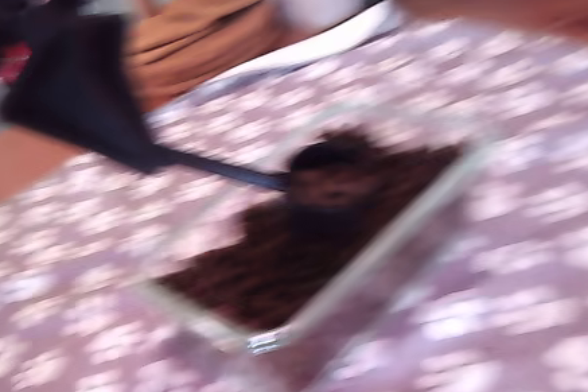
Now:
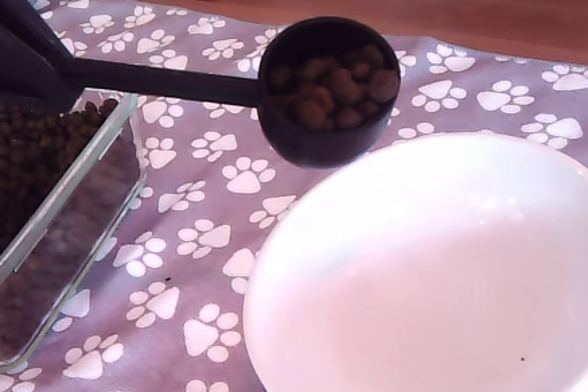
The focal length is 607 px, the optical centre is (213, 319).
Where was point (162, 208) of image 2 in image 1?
[477, 267]
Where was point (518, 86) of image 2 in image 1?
out of view
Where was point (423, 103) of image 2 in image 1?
out of view
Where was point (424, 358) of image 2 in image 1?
out of view
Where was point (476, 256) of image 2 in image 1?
out of view
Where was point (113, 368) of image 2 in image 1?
out of view
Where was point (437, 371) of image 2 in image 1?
out of view
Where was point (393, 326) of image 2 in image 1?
out of view
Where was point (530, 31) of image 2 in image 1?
out of view
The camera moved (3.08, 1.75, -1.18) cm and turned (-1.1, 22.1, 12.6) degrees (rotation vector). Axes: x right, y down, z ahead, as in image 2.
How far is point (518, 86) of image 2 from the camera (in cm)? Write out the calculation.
Match in image 1: out of view, so can't triangulate
Estimated depth ≈ 38.6 cm
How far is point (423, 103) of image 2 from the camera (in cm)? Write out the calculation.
Match in image 1: out of view, so can't triangulate
Estimated depth ≈ 39.4 cm
